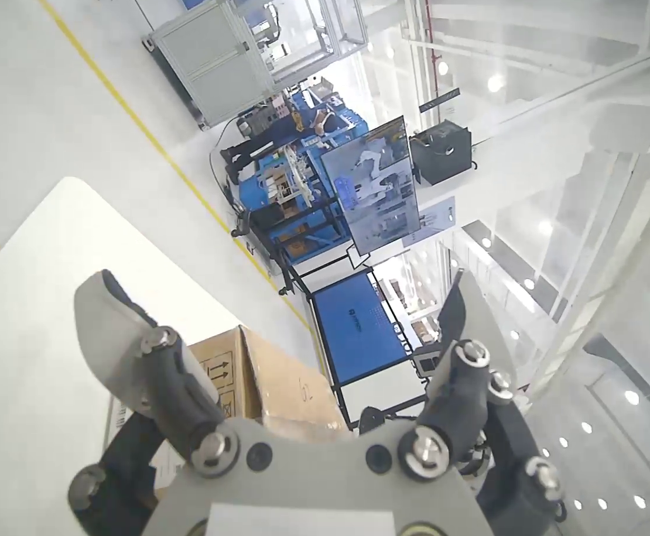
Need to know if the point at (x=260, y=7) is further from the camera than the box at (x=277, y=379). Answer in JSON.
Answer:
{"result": true}
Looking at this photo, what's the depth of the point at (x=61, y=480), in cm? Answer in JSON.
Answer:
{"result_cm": 22.0}
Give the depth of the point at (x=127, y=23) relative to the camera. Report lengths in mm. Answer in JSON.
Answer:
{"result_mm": 2141}
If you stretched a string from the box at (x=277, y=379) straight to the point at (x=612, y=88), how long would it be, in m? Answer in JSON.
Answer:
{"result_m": 5.060}
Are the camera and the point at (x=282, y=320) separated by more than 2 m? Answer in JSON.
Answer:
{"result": true}
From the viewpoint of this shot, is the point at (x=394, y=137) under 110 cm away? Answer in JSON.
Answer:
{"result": false}
